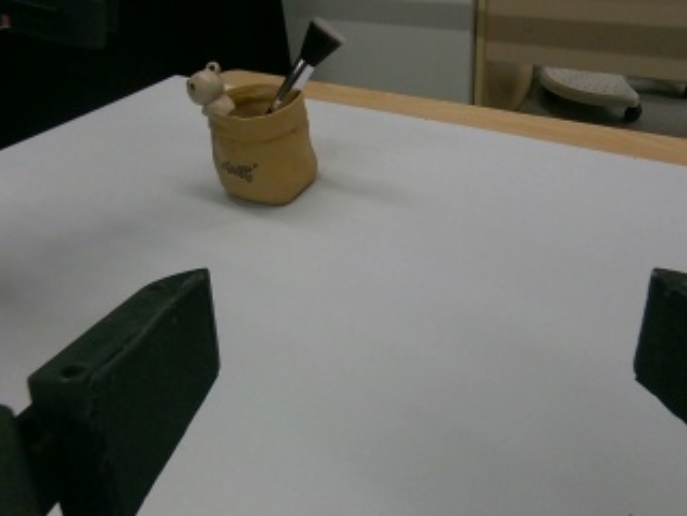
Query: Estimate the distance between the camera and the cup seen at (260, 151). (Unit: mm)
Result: 358 mm.
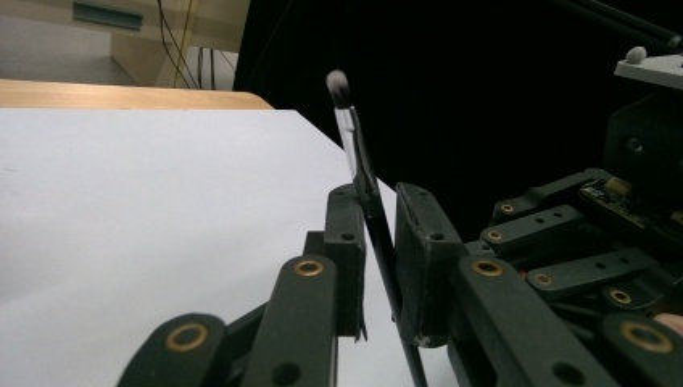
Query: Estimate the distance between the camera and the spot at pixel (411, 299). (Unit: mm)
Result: 85 mm.
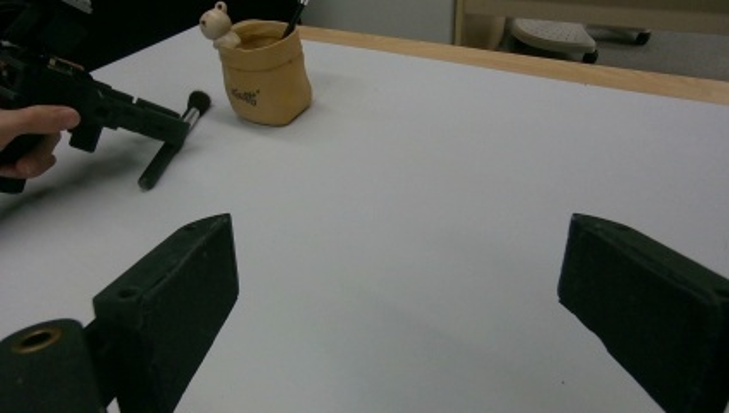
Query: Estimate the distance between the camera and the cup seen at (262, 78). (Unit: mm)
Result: 333 mm.
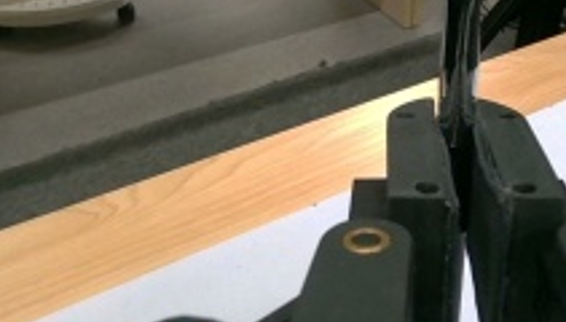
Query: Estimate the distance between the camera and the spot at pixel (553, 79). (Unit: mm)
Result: 471 mm.
